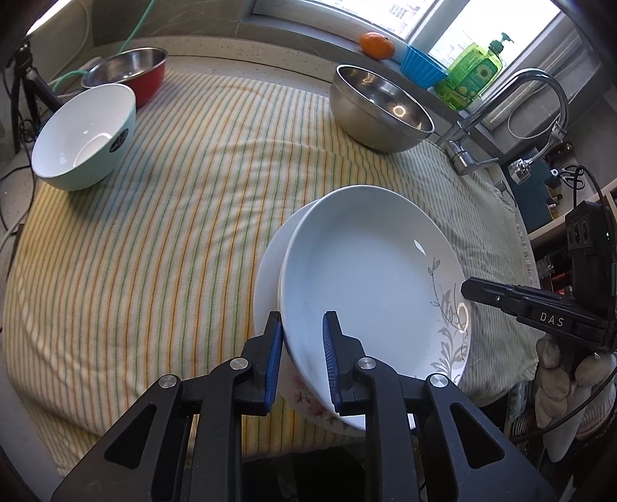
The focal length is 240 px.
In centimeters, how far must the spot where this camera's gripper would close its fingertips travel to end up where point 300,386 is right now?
4.6

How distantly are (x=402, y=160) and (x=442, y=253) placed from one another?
171mm

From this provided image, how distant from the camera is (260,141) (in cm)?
21.4

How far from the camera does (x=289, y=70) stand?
365 mm

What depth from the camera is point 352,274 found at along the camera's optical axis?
16.6 centimetres

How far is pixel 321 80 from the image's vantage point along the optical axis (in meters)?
0.385

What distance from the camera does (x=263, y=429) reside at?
0.449 feet

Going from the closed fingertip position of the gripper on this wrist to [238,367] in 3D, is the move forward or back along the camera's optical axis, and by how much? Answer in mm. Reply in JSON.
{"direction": "back", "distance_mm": 57}

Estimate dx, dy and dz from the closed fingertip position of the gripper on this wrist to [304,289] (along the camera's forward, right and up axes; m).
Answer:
(0.005, 0.000, 0.016)

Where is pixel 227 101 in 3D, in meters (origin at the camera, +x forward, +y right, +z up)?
(0.232, -0.093, 0.188)

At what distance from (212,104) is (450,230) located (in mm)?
343

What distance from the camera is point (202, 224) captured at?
175 mm

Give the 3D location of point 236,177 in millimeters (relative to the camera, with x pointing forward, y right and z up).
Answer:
(196, -60, 70)

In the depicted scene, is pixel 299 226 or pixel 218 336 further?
pixel 218 336

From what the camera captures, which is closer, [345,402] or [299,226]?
[345,402]

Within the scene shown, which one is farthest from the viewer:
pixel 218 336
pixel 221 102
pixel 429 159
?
pixel 429 159

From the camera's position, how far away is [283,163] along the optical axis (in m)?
0.220

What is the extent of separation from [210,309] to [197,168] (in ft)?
0.404

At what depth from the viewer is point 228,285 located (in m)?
0.166

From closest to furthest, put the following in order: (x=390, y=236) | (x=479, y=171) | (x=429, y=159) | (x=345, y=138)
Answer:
(x=390, y=236), (x=345, y=138), (x=429, y=159), (x=479, y=171)

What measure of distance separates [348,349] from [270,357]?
0.098 feet

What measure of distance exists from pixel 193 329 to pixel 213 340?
1.6cm

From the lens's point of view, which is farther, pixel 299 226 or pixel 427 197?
pixel 427 197

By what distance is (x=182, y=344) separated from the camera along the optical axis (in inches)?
5.53

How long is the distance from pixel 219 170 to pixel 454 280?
238 millimetres

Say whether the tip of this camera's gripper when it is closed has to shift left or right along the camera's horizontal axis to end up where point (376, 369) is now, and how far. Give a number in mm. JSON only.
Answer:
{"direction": "right", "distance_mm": 25}

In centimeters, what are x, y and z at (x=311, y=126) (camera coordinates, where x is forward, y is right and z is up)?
(25.7, 0.9, 15.8)
